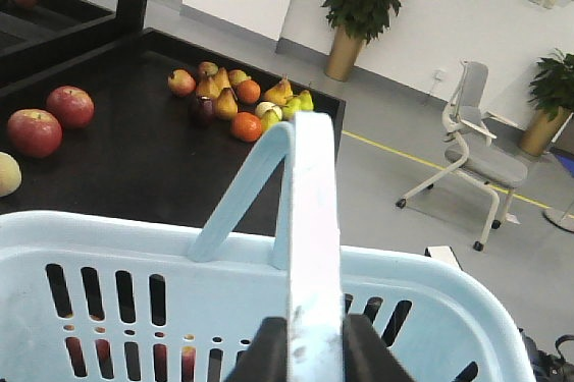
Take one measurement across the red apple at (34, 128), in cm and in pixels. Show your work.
Actual size ~ 9.1 cm
Edge pixels: (34, 109), (34, 157)
Apparent size = 157 - 109 = 48 px
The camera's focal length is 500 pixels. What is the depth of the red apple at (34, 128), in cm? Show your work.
Distance from the camera = focal length * actual size / apparent size = 500 * 9.1 / 48 = 94.8 cm
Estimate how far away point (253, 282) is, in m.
0.262
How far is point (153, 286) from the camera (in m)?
0.297
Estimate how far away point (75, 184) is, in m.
0.959
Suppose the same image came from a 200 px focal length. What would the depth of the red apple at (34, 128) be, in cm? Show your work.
Distance from the camera = focal length * actual size / apparent size = 200 * 9.1 / 48 = 37.9 cm
